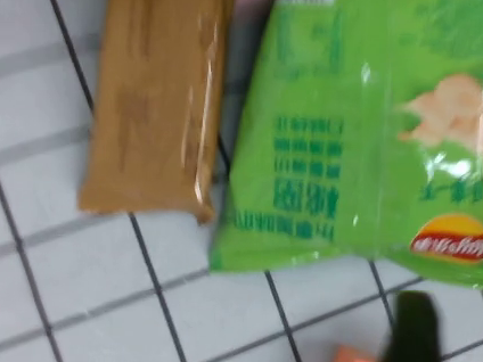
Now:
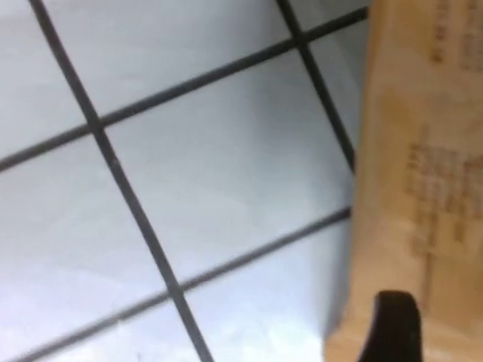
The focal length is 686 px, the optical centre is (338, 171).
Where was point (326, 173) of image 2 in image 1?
[77, 113]
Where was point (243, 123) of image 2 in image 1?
[36, 85]
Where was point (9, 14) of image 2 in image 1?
out of view
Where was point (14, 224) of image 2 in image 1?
out of view
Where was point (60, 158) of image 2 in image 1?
out of view
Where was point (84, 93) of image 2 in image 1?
out of view
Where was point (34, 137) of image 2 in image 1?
out of view
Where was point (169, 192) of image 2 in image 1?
out of view
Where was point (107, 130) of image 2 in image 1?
out of view
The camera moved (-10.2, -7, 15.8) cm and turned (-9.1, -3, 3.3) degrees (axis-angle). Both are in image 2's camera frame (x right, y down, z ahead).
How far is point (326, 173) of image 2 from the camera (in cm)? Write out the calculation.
Match in image 1: (77, 113)
Lens distortion: small
Corrected for the turn = (77, 113) rotated by (9.1, 3, -3.3) degrees = (106, 17)
Shift in x = 106 - 326 = -220 px
Pixels from centre = 106 - 338 = -232 px
Depth = (focal length · move right - pixels from centre · move ahead) / shift = (686 · (-10.2) - (-232) · 15.8) / (-220) = (-6997.2 - (-3665.6)) / (-220) = -3331.6 / (-220) = 15.1 cm
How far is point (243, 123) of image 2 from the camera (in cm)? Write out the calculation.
Match in image 1: (36, 85)
Lens distortion: small
Corrected for the turn = (36, 85) rotated by (9.1, 3, -3.3) degrees = (62, -9)
Shift in x = 62 - 243 = -181 px
Pixels from centre = 62 - 338 = -276 px
Depth = (focal length · move right - pixels from centre · move ahead) / shift = (686 · (-10.2) - (-276) · 15.8) / (-181) = (-6997.2 - (-4360.8)) / (-181) = -2636.4 / (-181) = 14.6 cm
